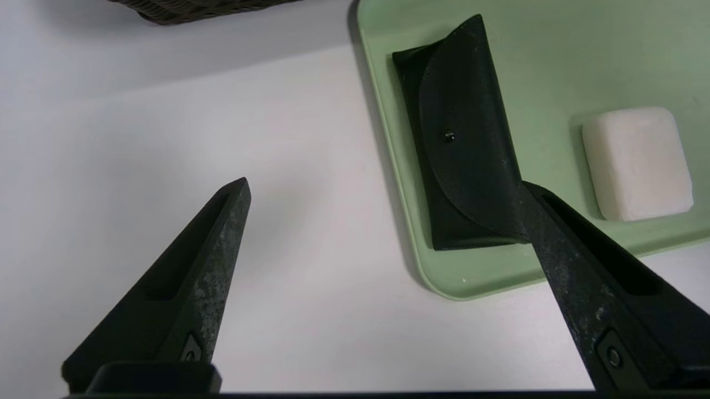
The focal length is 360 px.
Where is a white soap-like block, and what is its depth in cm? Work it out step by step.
Location: (629, 136)
Edge pixels: (625, 109), (650, 217)
Span in pixels = √((650 − 625)² + (217 − 109)²) = 111 px
True span ≈ 8.4 cm
Distance from the camera = focal length × true span ÷ span in pixels = 360 × 8.4 ÷ 111 = 27.2 cm
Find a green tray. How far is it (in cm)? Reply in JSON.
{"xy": [595, 56], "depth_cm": 30.6}
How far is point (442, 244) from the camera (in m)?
0.271
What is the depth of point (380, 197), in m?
0.287
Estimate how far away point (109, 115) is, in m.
0.288
